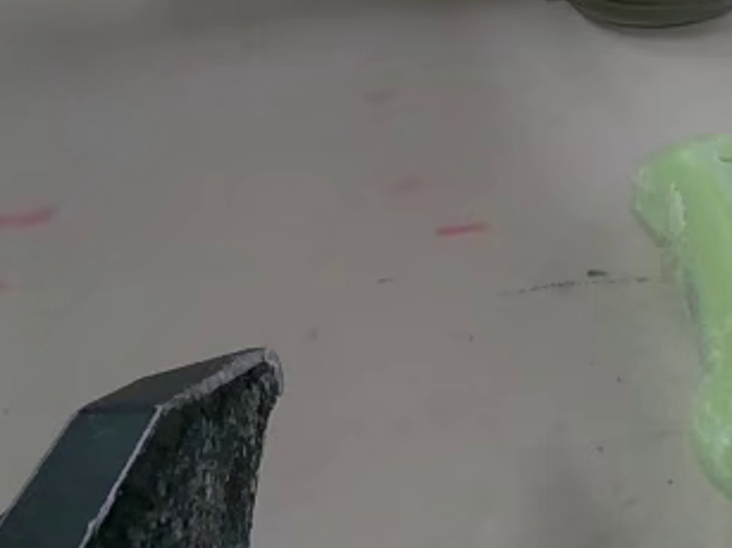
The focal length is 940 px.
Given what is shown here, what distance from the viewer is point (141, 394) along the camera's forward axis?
0.084m

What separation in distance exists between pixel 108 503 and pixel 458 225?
0.491 feet

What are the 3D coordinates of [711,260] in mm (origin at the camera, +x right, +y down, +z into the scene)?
(67, -3, 173)

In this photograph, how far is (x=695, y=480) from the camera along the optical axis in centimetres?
15.8

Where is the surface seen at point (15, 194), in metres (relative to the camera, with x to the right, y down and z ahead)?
(-0.080, -0.018, 0.230)

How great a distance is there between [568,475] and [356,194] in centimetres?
8.8

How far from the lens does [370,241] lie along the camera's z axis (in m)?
0.207

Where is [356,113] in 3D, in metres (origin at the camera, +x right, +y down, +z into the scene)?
(-0.002, -0.041, 0.243)

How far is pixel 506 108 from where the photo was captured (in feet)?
0.799

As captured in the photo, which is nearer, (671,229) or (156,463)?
(156,463)

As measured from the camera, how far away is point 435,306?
192 mm

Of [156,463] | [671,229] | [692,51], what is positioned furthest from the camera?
[692,51]

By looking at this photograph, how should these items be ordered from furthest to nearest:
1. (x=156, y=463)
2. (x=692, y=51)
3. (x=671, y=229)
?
(x=692, y=51) > (x=671, y=229) > (x=156, y=463)

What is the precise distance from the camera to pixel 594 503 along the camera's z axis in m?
0.156

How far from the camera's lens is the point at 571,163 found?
0.737ft

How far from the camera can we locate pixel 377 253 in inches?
8.05

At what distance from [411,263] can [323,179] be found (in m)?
0.036

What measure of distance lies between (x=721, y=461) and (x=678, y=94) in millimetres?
127

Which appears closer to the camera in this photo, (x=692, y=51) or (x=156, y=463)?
(x=156, y=463)

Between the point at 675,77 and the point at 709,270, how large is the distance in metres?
0.097

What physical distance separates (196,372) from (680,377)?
112mm

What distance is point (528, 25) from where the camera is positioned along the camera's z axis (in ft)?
0.900
